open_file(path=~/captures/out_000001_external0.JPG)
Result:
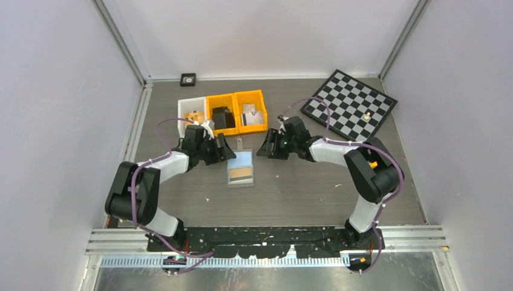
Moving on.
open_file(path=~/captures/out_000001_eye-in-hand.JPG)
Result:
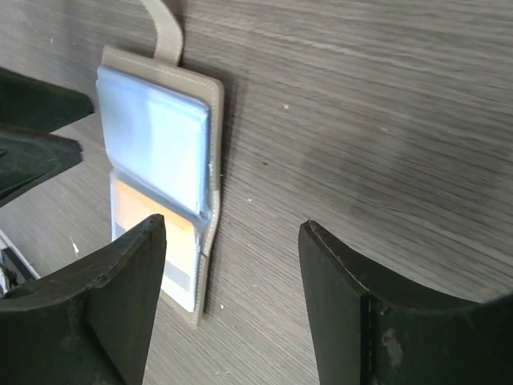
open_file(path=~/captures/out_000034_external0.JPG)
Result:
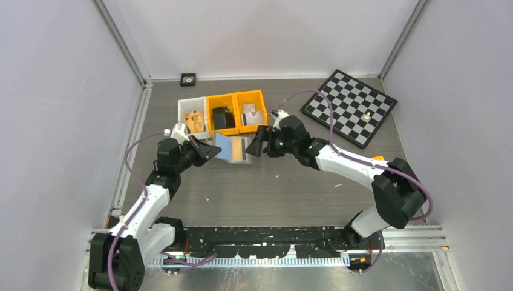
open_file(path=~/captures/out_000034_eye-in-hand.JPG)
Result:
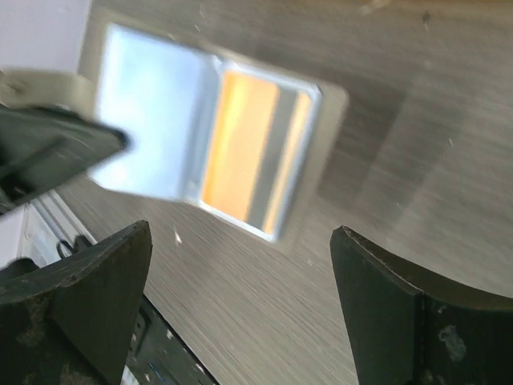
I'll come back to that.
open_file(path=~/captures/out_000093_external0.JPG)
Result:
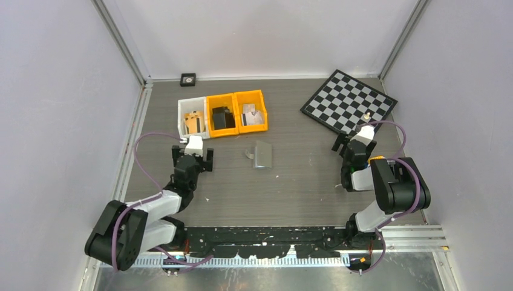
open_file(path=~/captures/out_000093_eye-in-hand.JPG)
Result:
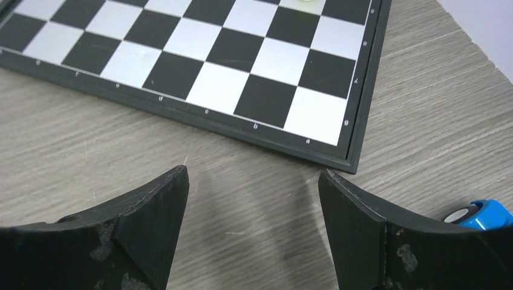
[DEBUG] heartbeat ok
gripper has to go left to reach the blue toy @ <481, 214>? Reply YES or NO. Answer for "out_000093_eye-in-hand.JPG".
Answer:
NO
